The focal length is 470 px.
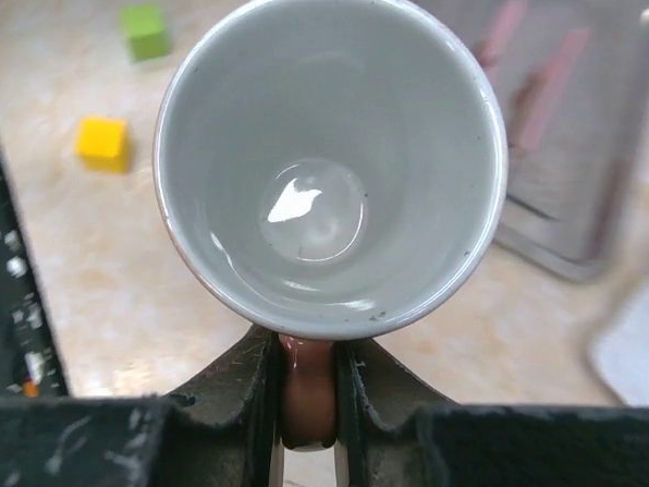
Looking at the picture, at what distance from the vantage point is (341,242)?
0.404 feet

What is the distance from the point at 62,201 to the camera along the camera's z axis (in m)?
0.304

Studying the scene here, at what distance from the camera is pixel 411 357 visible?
31.9cm

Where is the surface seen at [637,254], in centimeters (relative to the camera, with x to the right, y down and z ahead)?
(25.6, 0.9, 38.1)

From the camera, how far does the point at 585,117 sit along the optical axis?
1.356ft

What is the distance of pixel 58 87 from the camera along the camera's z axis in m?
0.327

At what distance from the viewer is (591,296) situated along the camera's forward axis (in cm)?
36.1

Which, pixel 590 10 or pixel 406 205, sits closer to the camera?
pixel 406 205

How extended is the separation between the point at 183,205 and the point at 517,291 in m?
0.315

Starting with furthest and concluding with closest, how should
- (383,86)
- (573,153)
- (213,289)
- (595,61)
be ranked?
(595,61), (573,153), (383,86), (213,289)

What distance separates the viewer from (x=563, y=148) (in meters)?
0.398

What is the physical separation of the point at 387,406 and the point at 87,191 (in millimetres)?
296

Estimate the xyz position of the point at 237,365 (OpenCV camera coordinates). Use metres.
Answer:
(-0.017, 0.024, 0.091)

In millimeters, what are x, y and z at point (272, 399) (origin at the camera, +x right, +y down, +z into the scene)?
(-8, 25, 76)

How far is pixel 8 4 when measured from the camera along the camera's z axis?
338mm

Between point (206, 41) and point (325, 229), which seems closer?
point (206, 41)

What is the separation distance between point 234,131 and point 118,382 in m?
0.229

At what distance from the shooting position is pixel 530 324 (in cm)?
34.4

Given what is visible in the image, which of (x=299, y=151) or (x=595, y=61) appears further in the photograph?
(x=595, y=61)

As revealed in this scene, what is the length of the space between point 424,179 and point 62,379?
10.18 inches

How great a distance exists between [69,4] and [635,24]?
1.679 feet

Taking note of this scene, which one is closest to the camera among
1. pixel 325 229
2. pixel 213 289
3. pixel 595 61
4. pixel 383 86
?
pixel 213 289

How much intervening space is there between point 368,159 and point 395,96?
0.020 m
